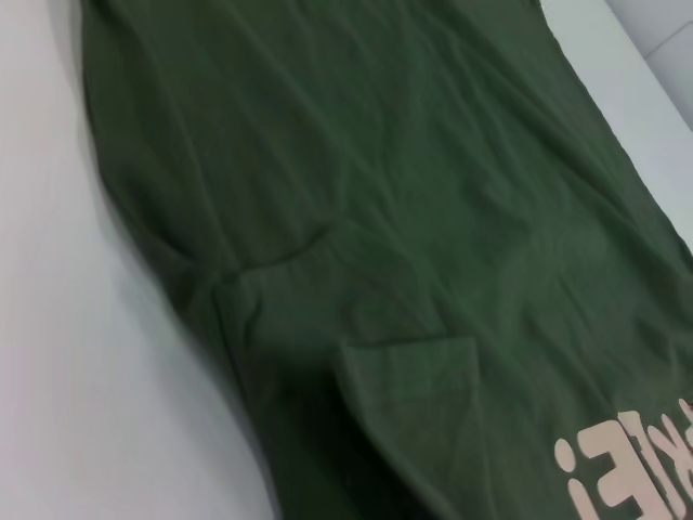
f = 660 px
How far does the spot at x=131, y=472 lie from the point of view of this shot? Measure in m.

0.159 m

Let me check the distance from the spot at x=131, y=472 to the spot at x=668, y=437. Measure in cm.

29.4 cm

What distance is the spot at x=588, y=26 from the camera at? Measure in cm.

81.1 cm

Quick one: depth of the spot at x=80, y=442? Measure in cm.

15.5 cm

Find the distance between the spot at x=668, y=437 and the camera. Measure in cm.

34.8 cm

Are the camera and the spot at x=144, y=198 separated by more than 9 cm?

yes

